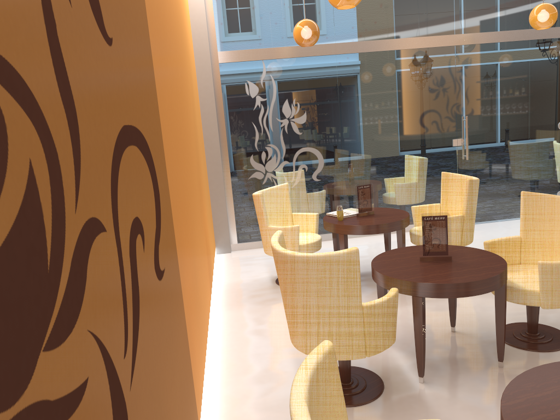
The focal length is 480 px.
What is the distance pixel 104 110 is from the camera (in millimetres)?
1270

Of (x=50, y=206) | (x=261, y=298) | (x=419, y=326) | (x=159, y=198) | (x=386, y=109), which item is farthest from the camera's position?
(x=386, y=109)

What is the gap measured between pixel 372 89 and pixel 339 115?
1.80 feet

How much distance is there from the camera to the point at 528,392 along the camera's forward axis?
173cm

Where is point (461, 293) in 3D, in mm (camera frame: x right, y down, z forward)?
(1074, 494, 2873)

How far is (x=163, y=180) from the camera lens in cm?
224

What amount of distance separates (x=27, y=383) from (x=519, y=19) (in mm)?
7463

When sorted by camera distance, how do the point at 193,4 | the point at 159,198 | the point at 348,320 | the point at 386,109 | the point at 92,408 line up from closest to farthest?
the point at 92,408 < the point at 159,198 < the point at 348,320 < the point at 193,4 < the point at 386,109

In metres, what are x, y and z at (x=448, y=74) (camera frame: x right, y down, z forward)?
(2.29, -1.84, 6.60)

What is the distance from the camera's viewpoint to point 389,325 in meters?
2.79

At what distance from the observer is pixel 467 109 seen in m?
6.70

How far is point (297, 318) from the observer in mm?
2797

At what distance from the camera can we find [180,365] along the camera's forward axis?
7.08 feet

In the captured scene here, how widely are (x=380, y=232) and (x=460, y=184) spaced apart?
1.19 meters

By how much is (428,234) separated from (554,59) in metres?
4.98

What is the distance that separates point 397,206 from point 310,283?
4.47 metres

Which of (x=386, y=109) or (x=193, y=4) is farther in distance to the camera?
(x=386, y=109)

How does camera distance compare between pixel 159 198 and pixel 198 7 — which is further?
pixel 198 7

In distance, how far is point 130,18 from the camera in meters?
1.80

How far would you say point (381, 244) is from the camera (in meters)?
6.39

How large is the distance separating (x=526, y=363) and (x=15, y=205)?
3.36 meters

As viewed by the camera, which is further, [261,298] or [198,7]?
[198,7]

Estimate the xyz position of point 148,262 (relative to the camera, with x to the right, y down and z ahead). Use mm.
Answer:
(-451, 181, 1663)
